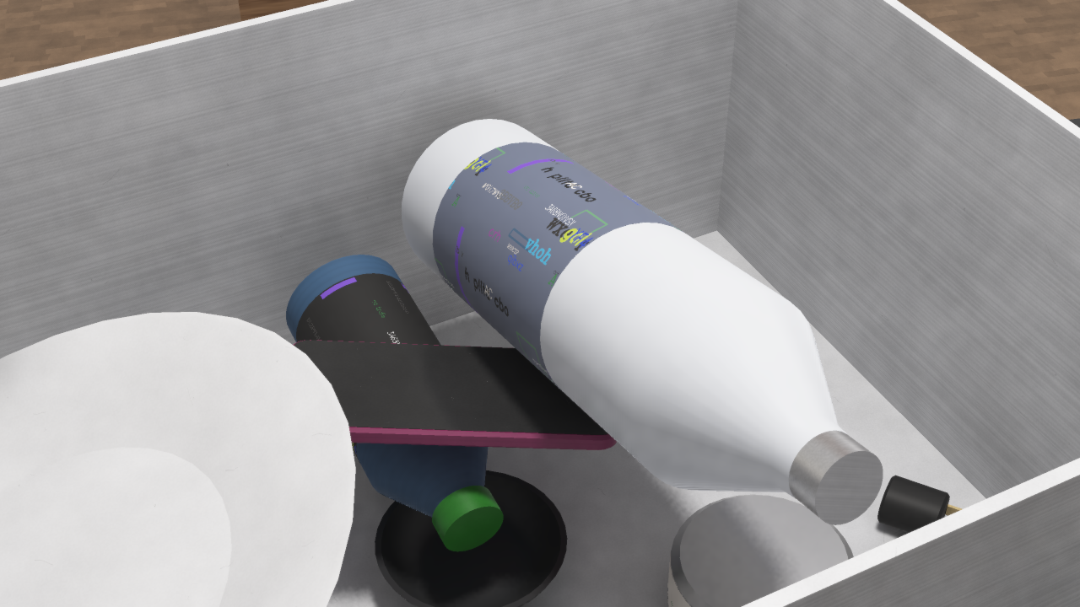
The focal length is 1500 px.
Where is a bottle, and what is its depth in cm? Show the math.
Location: (635, 321)
Edges: (589, 415), (702, 245)
Size in the image = sqrt((702 - 589)**2 + (415 - 245)**2) = 204 px
Physical size ~ 8.4 cm
Depth = focal length * physical size / size in the image = 1500 * 8.4 / 204 = 61.8 cm
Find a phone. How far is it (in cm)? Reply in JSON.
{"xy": [450, 397], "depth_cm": 68.0}
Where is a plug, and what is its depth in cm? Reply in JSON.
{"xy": [913, 505], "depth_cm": 73.2}
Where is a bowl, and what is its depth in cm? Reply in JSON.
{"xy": [481, 568], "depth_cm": 72.3}
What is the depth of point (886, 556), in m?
0.453
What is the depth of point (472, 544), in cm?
69.1
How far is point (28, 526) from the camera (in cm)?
55.2
